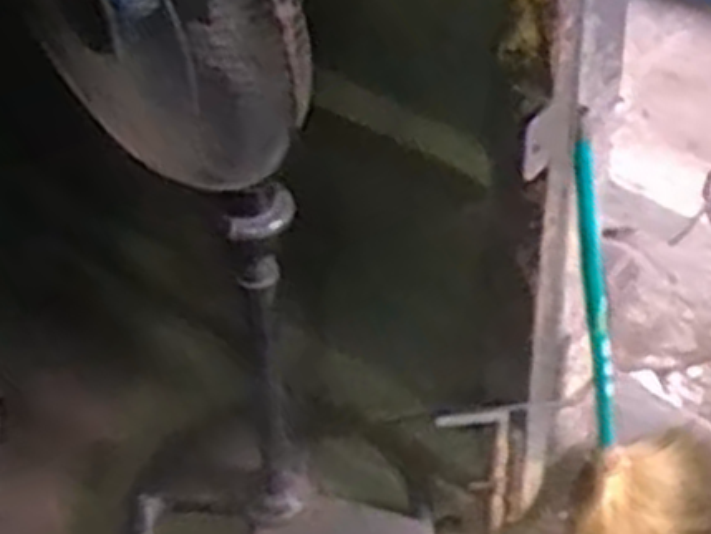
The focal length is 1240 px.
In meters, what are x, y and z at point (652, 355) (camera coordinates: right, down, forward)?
(0.575, 0.175, 2.395)

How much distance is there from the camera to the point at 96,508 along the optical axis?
71.10 inches

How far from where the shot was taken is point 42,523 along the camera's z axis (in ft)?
5.817

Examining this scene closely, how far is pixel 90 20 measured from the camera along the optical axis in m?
1.150

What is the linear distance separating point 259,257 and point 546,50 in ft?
1.457

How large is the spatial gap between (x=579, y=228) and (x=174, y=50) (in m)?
0.563

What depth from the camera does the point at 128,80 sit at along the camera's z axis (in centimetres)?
114.0

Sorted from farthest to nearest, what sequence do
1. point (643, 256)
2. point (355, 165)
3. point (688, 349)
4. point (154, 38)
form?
point (643, 256) → point (688, 349) → point (355, 165) → point (154, 38)

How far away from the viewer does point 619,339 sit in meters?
2.438

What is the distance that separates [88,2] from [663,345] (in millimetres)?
1592

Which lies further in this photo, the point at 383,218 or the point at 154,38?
the point at 383,218

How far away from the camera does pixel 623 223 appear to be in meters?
2.713

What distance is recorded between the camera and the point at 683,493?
1.810m

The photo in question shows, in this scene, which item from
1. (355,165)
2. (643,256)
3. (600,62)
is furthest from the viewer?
(643,256)

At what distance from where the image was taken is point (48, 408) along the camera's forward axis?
1955 millimetres

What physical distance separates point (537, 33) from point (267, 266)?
0.445 metres

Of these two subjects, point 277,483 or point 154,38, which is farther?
point 277,483

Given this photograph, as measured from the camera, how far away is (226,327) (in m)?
2.223

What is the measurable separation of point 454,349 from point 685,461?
40.9cm

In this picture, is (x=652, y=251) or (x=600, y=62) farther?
(x=652, y=251)

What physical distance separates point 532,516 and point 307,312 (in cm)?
43.4

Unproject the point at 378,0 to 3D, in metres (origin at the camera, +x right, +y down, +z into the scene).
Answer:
(0.027, -0.329, 1.527)

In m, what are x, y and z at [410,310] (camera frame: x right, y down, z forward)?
(0.077, 0.061, 1.746)
